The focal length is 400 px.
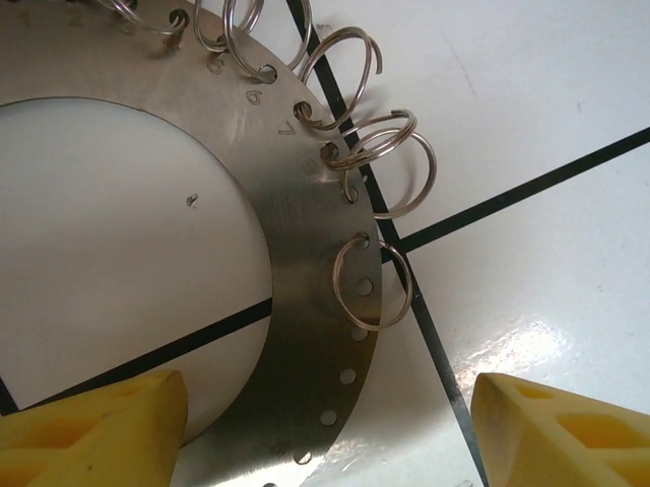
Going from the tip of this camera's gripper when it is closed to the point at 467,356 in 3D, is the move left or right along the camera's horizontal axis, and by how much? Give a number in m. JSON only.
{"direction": "right", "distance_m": 0.038}

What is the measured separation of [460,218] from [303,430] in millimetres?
68

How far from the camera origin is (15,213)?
0.09m

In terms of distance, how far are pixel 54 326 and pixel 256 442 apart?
0.06 metres

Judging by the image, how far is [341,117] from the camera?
3.92 inches

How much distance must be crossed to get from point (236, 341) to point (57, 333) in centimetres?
4.1

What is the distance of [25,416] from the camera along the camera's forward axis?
70mm

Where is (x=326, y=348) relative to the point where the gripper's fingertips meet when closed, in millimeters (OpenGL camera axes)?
(-1, 8, -7)

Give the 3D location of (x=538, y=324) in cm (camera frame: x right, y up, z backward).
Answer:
(6.0, -2.2, -11.1)

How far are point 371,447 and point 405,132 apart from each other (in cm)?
8.3

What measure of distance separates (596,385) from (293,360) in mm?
89

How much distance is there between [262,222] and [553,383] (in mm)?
93

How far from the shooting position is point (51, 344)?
0.09m

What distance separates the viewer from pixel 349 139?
10.0 centimetres

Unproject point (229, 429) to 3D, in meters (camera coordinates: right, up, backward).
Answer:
(-0.023, -0.046, -0.099)

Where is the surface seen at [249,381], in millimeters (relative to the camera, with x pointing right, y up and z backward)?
(-18, -34, -99)

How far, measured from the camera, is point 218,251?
9.7 cm

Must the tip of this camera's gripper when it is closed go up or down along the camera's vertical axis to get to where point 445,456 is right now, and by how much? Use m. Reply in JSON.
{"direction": "down", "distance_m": 0.024}

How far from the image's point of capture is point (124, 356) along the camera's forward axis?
0.314 ft

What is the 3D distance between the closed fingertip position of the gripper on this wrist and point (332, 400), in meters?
0.01

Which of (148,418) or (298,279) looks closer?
(148,418)

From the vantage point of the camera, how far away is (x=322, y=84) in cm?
9.8

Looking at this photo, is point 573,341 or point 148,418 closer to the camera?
point 148,418

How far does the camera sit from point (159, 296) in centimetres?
9.6

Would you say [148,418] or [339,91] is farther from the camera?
[339,91]
